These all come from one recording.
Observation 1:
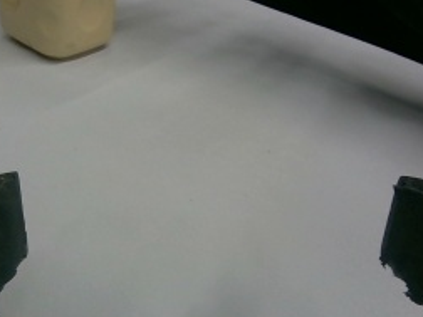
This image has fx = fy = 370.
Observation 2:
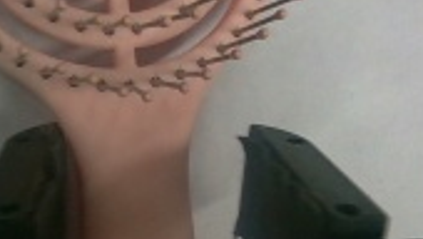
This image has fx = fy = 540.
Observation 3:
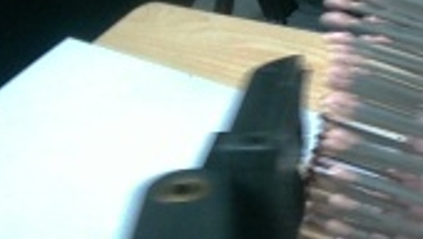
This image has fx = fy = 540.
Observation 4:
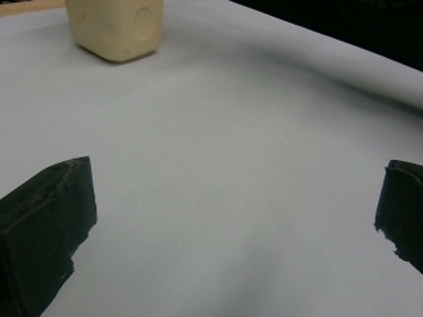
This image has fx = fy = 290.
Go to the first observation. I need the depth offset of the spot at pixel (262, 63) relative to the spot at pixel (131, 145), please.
16.2 centimetres, approximately.
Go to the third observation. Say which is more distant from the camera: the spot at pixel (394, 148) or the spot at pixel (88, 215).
The spot at pixel (88, 215) is further.
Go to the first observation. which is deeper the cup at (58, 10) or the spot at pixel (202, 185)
The cup at (58, 10) is farther.
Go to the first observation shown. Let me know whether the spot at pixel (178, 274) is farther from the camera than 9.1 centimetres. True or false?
True.
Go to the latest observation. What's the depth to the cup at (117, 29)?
The camera is 28.6 centimetres from the cup at (117, 29).
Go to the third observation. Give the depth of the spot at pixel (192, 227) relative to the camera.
The depth is 6.6 centimetres.
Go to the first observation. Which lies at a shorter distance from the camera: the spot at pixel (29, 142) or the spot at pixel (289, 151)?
The spot at pixel (29, 142) is nearer.
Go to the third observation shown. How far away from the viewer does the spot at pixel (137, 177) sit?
It's roughly 39.2 centimetres from the lens.
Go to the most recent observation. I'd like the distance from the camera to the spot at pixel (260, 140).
Roughly 26.2 centimetres.
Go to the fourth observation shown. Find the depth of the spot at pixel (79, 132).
It's 22.6 centimetres away.
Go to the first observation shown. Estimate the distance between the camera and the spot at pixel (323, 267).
Its depth is about 21.0 centimetres.
